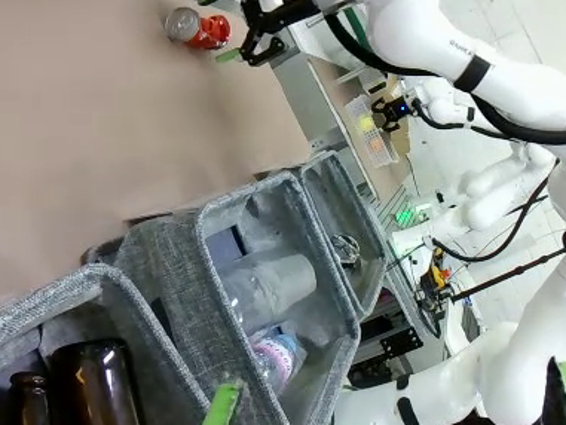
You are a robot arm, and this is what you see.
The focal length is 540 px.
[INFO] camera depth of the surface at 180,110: 27 inches
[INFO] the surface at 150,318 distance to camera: 13 inches
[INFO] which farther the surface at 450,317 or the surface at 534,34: the surface at 534,34
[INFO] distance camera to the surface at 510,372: 29 inches
